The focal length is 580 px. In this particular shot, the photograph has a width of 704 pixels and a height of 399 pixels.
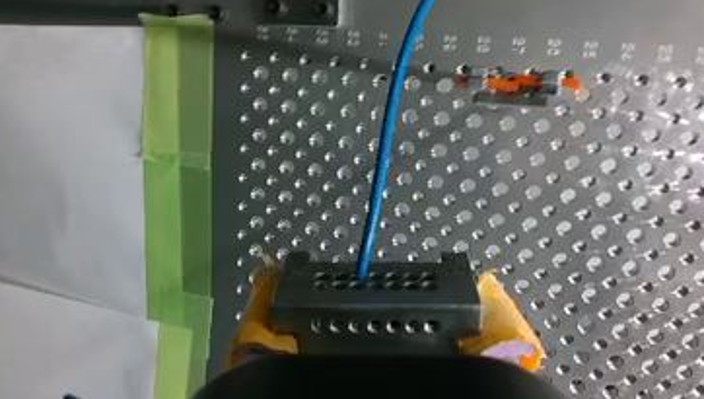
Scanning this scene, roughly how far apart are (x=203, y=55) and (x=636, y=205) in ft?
0.94

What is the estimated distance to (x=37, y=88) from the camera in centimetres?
42.8

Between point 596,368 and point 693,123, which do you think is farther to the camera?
point 596,368

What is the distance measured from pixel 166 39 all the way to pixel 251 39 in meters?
0.06

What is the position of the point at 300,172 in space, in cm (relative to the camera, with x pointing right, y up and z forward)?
(-3.4, 1.8, 38.9)

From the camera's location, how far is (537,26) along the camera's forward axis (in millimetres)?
340

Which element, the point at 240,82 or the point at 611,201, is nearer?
the point at 611,201

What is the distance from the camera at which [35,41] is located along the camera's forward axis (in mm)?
422

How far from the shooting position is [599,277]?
0.35 metres

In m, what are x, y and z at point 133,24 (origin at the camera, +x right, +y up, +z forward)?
(-0.147, 0.118, 0.403)

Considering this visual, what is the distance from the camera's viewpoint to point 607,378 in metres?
0.36

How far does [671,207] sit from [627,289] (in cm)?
5.5

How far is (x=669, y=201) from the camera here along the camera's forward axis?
337mm

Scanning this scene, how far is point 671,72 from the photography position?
0.33m

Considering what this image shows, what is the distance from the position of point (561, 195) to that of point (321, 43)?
17.5cm

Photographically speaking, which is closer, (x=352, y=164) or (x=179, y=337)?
(x=352, y=164)

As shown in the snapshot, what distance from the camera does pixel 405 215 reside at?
1.239 feet
